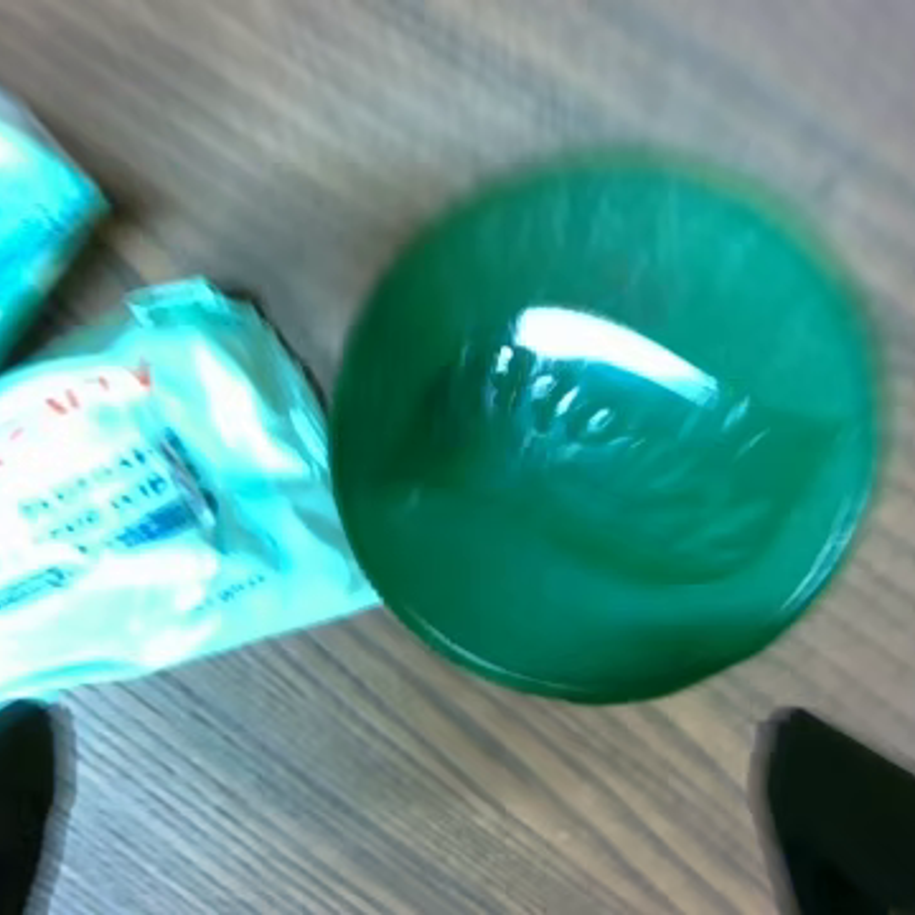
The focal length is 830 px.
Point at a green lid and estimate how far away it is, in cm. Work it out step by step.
Location: (608, 410)
Edges: (334, 427), (878, 427)
Size in pixels = 878 − 334 = 544 px
Actual size ≈ 6.4 cm
Depth = focal length × actual size ÷ size in pixels = 830 × 6.4 ÷ 544 = 9.8 cm
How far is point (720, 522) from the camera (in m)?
0.095
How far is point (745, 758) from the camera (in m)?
0.193
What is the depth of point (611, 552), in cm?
9.6
